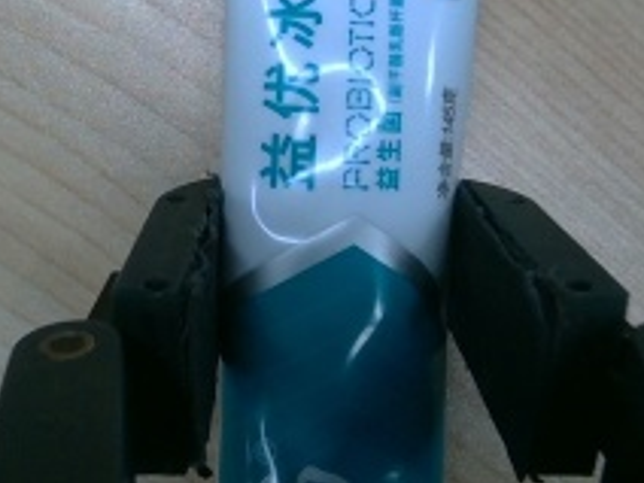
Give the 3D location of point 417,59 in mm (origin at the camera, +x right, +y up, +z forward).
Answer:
(12, 24, 84)

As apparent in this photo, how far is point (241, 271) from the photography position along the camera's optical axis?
8.5cm

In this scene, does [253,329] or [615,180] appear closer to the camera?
[253,329]

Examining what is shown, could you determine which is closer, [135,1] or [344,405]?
[344,405]

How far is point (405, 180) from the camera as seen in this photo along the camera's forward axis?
85 millimetres

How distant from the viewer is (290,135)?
0.084 meters

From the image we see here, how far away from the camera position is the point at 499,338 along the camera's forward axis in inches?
3.08

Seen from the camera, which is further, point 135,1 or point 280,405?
point 135,1

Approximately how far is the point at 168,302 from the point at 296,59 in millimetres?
36

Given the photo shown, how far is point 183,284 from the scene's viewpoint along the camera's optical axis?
2.71 inches

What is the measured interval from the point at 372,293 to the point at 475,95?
0.154ft

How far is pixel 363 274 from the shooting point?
0.083 meters

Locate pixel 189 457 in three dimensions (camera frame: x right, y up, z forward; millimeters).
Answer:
(-14, -23, 72)

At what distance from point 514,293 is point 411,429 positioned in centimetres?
2.3

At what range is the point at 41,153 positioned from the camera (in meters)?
0.107

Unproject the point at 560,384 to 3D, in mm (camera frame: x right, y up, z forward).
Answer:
(24, -14, 70)

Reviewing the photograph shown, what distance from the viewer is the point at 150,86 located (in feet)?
0.353

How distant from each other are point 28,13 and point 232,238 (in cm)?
5.6

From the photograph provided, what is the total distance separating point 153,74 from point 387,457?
0.228ft

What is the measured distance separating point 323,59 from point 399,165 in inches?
0.66

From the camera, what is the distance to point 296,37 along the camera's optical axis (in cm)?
8.3
